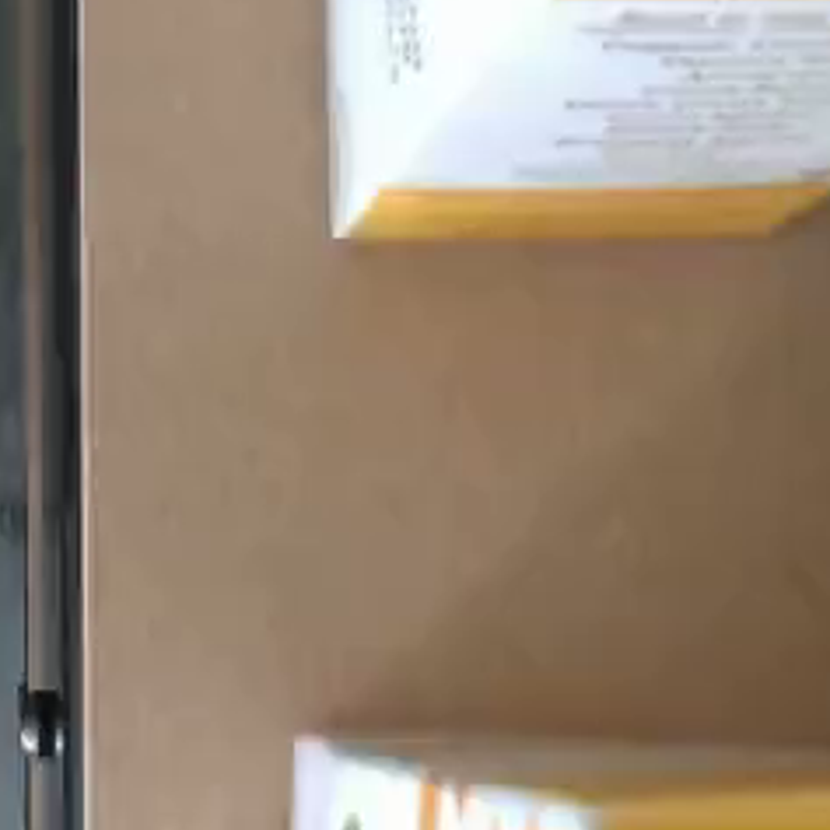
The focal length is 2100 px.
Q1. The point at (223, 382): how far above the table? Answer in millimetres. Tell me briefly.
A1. It's 0 millimeters up.

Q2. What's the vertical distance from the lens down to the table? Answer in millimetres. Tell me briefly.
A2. The camera is at 243 millimeters.

